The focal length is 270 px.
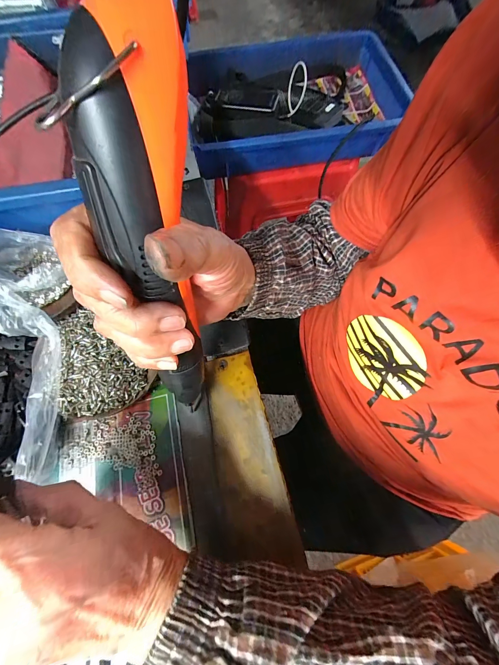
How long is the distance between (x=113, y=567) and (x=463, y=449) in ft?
0.79

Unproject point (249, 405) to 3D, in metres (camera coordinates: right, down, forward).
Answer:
(0.000, 0.067, 0.247)

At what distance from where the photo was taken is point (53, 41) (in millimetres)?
343

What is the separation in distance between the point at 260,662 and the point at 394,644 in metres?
0.07

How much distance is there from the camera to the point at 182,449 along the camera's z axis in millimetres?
231

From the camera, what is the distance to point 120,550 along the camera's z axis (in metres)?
0.13

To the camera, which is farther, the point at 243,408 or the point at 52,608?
the point at 243,408

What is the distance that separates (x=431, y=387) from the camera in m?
0.21

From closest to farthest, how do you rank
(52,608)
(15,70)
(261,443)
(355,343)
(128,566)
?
(52,608) → (128,566) → (261,443) → (355,343) → (15,70)

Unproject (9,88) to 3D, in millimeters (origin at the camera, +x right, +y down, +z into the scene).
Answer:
(-287, -291, 323)

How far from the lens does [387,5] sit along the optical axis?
1.63 meters

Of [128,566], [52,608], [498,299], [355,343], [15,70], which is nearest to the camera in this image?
[52,608]

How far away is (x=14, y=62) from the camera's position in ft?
1.03

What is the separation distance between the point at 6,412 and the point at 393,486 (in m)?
0.41

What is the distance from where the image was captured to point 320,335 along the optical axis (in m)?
0.36

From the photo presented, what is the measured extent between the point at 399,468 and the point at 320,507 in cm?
12.2

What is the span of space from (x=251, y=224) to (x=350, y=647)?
624mm

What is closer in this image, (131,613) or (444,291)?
(131,613)

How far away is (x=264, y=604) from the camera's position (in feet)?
0.46

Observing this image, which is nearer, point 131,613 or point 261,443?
point 131,613

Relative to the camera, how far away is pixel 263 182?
21.38 inches

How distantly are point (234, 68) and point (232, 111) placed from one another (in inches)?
6.35

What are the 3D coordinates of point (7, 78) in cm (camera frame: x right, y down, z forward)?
(-28.3, -29.8, 31.7)
